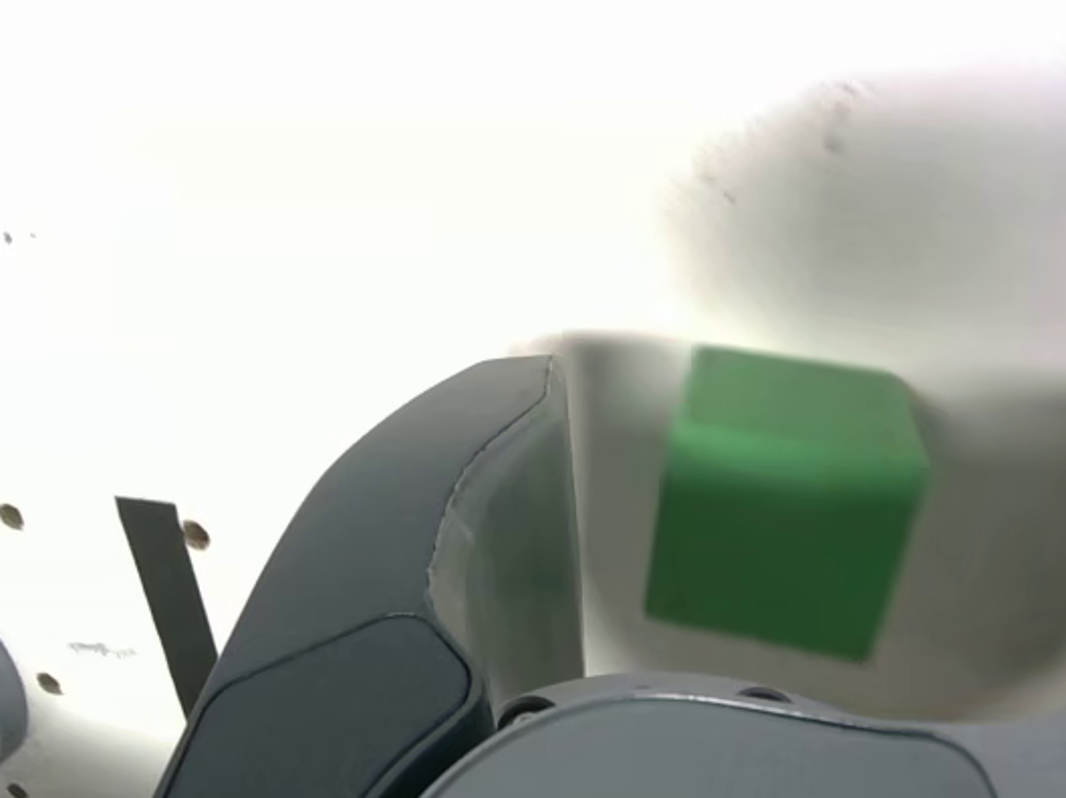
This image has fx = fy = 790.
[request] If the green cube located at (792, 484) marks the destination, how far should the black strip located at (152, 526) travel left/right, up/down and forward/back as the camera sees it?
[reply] 15.0 cm to the right, 1.8 cm up and 9.5 cm back
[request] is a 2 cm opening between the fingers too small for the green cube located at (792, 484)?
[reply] yes
